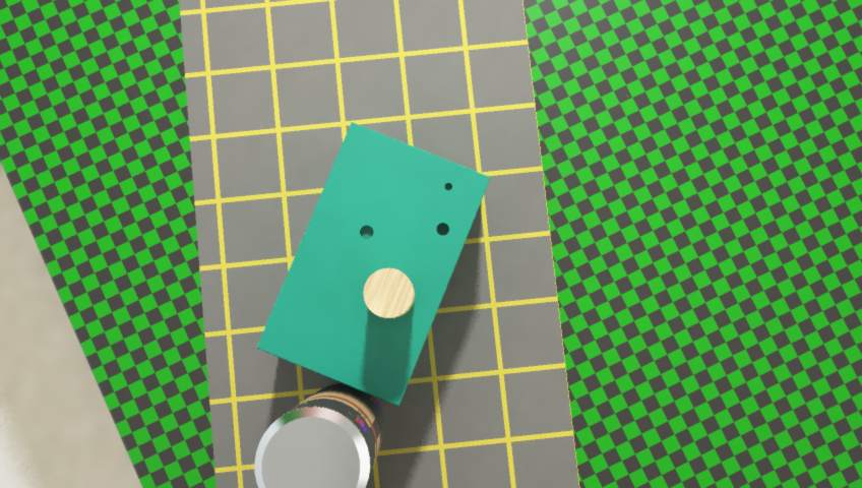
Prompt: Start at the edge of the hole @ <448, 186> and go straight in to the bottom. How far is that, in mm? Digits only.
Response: 3

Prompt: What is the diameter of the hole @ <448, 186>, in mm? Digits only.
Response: 4

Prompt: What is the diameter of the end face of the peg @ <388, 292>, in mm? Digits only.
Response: 25

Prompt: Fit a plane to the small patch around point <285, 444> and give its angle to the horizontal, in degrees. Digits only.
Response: 0

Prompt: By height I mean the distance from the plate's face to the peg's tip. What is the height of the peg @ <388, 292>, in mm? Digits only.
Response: 40

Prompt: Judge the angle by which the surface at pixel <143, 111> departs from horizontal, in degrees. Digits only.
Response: 0

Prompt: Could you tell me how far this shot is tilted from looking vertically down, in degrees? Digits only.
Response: 5

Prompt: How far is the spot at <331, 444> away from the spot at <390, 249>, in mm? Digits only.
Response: 117

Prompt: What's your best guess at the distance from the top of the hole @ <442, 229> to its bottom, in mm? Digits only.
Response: 8

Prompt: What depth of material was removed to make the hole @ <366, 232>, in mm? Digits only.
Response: 4

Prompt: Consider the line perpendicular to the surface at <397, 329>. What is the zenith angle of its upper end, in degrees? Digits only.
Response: 0

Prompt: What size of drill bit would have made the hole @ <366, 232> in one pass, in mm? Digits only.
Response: 8

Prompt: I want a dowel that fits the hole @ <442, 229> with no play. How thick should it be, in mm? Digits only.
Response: 7

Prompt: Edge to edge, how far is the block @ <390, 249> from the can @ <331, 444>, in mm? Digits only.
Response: 6

